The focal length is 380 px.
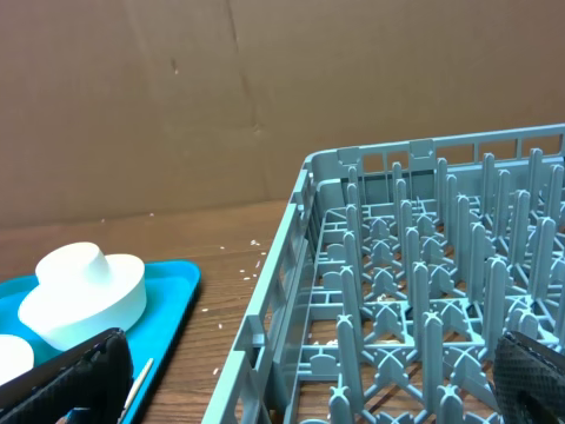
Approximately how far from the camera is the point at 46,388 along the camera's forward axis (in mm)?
69

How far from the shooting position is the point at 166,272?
1.589ft

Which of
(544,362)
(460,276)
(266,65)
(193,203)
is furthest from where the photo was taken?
(193,203)

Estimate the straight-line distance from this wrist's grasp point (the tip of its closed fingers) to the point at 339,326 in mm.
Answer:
145

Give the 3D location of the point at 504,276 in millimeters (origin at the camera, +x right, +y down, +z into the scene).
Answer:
(154, 44, 252)

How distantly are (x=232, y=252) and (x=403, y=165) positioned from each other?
25.9cm

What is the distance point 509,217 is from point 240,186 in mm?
407

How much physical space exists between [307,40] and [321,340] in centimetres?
40.4

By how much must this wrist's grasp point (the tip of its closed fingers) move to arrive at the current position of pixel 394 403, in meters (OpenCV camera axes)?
(0.074, 0.104, 0.175)

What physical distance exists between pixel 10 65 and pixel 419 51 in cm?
61.7

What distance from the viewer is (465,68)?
0.519m

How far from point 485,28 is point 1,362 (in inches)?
26.68

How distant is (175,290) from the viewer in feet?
1.498

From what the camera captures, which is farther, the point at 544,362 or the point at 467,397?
the point at 467,397

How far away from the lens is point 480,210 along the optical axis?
0.460 meters

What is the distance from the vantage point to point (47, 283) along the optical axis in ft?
1.215

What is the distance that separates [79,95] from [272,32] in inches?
12.75

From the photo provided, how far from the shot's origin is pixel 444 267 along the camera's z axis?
35.3 centimetres

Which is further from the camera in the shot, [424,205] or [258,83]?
[258,83]

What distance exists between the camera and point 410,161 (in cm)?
49.1

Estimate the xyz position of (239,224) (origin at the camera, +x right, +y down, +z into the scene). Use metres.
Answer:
(-0.064, 0.019, 0.594)

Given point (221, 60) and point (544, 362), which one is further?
point (221, 60)

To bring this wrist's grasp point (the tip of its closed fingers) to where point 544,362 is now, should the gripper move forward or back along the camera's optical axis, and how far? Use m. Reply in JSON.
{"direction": "back", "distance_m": 0.023}

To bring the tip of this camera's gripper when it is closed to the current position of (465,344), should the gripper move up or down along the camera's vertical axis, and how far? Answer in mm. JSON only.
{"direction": "down", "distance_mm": 63}

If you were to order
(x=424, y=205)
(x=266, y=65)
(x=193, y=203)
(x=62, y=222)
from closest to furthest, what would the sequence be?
1. (x=424, y=205)
2. (x=266, y=65)
3. (x=193, y=203)
4. (x=62, y=222)

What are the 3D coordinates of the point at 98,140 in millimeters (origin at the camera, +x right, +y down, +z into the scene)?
(-303, -118, 653)

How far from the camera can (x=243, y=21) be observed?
1.752 ft
